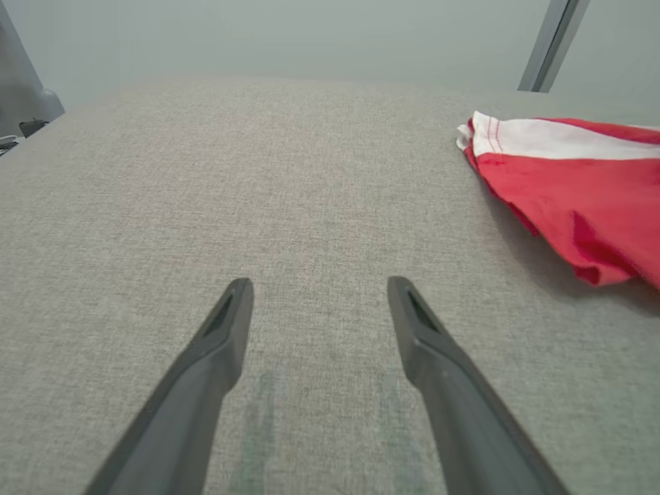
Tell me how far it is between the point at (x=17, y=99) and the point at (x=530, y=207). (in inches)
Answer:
70.4 in
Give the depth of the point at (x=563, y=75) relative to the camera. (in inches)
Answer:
25.1 in
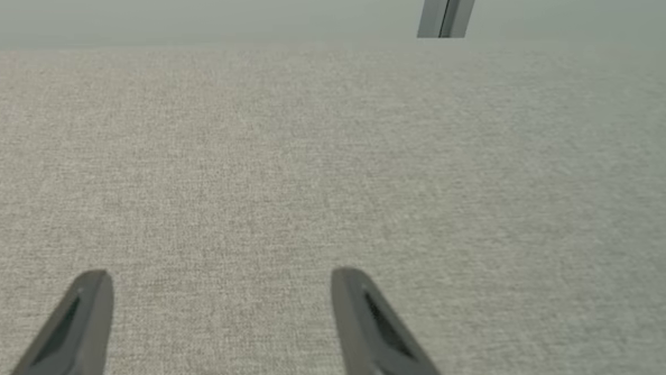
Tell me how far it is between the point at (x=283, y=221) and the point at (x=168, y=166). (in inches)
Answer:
2.5 in
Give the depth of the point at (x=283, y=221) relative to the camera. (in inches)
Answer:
8.5 in
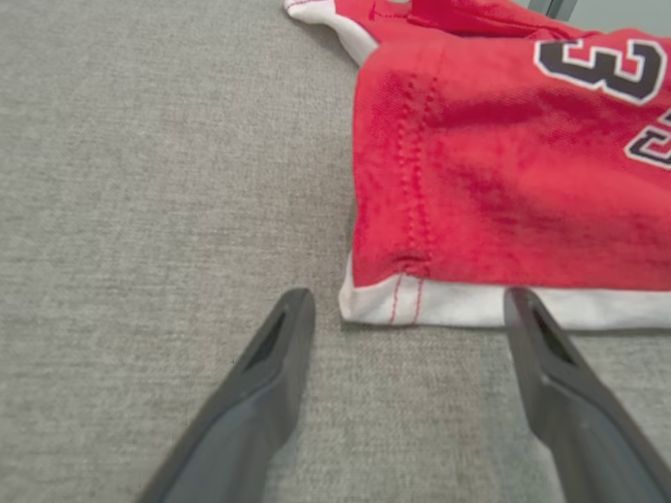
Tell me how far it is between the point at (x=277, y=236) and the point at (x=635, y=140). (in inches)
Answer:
3.8 in
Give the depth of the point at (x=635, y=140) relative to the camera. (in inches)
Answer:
4.4 in
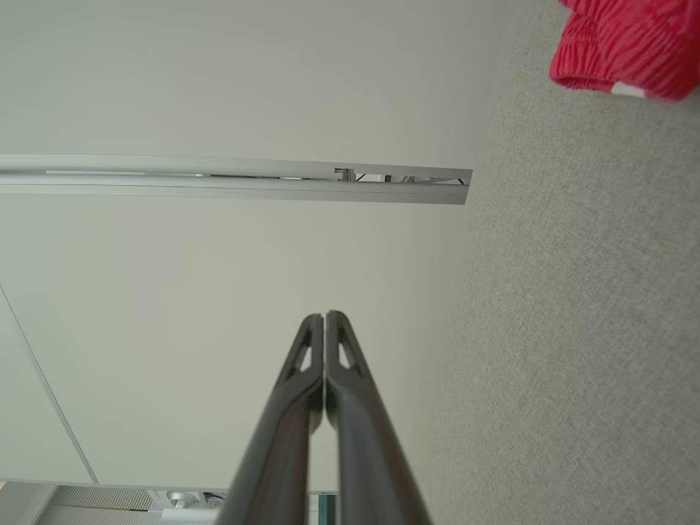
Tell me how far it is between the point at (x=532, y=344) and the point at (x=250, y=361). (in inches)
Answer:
28.2 in
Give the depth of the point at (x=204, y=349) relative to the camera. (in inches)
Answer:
32.0 in
